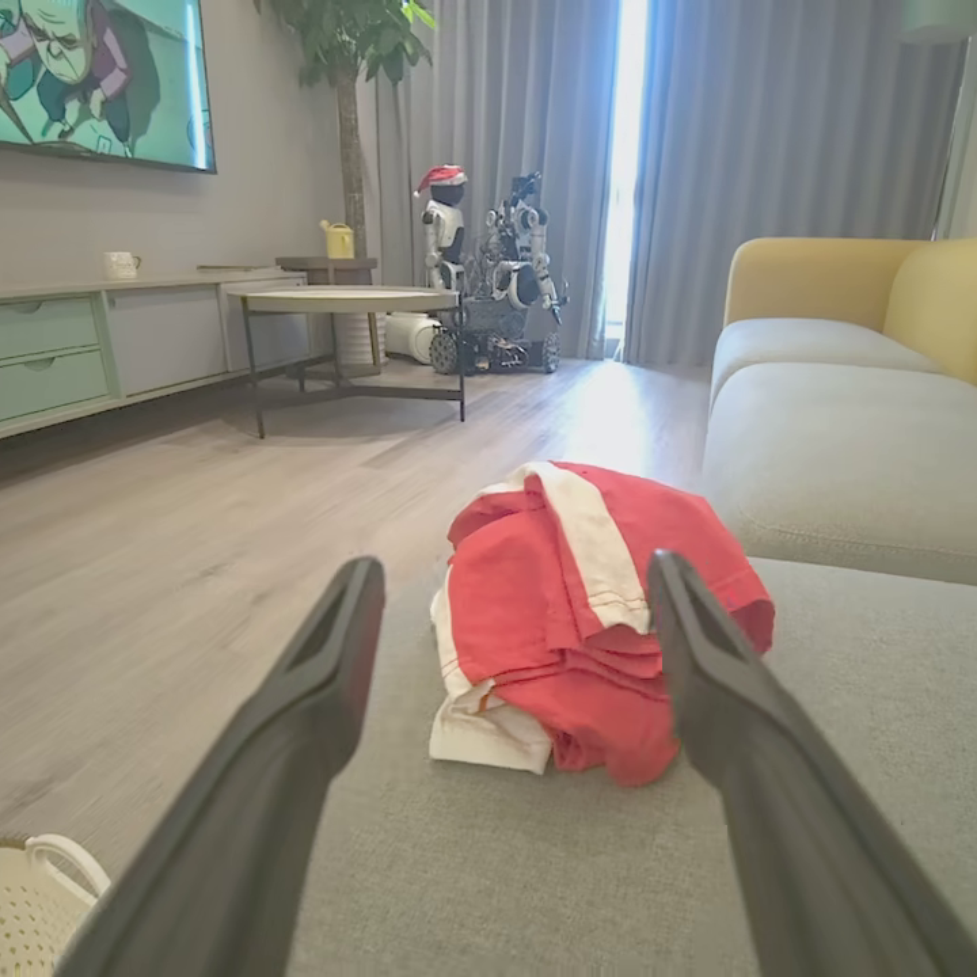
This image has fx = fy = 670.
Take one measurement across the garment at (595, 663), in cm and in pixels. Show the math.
Physical size ≈ 15.8 cm
Edges: (581, 768), (622, 474)
Size in pixels = sqrt((622 - 581)^2 + (768 - 474)^2) = 297 px
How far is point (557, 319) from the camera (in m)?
3.524
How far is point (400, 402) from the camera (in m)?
2.753
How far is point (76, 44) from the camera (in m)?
1.985
